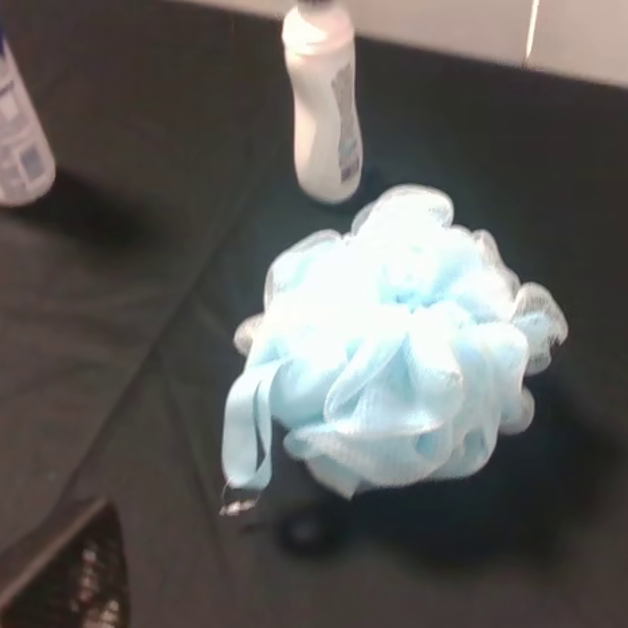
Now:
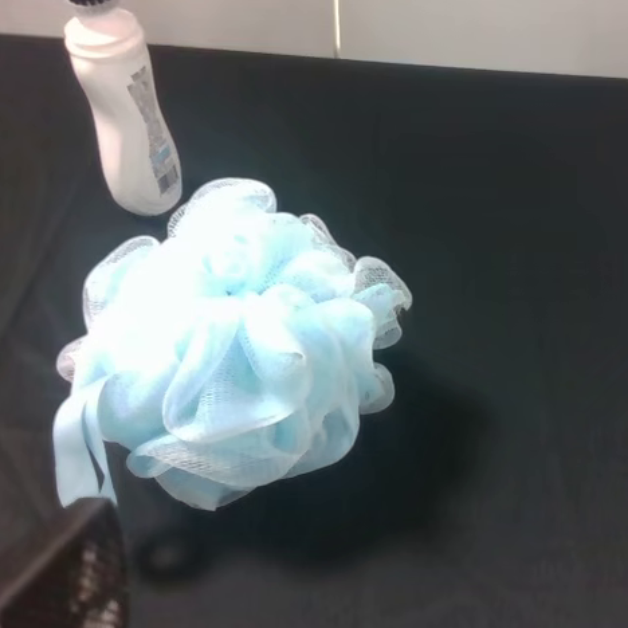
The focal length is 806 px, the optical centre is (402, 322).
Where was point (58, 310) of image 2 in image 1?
[237, 281]
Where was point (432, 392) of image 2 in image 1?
[572, 420]
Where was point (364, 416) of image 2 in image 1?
[501, 437]
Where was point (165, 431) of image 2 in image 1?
[324, 420]
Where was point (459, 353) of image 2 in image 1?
[605, 385]
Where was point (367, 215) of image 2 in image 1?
[533, 230]
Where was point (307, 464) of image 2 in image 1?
[443, 474]
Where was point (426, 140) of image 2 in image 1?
[604, 160]
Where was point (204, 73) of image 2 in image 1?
[397, 67]
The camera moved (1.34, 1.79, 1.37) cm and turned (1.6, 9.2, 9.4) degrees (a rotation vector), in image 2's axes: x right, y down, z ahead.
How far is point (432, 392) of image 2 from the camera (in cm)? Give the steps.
In image 1: (572, 420)
Lens distortion: small
With the camera's turn undone = (572, 420) rotated by (-1.6, -9.2, -9.4) degrees = (456, 422)
Parallax in y = 422 − 392 = 30 px
Pixels from centre = 422 − 322 = 100 px
Depth = (focal length × move down − pixels from centre × move ahead) ÷ parallax = (806 × 1.79 − 100 × 1.37) ÷ 30 = (1442.74 − 137) ÷ 30 = 1305.74 ÷ 30 = 43.5 cm
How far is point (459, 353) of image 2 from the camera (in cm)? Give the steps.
In image 1: (605, 385)
Lens distortion: small
With the camera's turn undone = (605, 385) rotated by (-1.6, -9.2, -9.4) degrees = (482, 383)
Parallax in y = 383 − 353 = 30 px
Pixels from centre = 383 − 322 = 61 px
Depth = (focal length × move down − pixels from centre × move ahead) ÷ parallax = (806 × 1.79 − 61 × 1.37) ÷ 30 = (1442.74 − 83.57) ÷ 30 = 1359.17 ÷ 30 = 45.3 cm
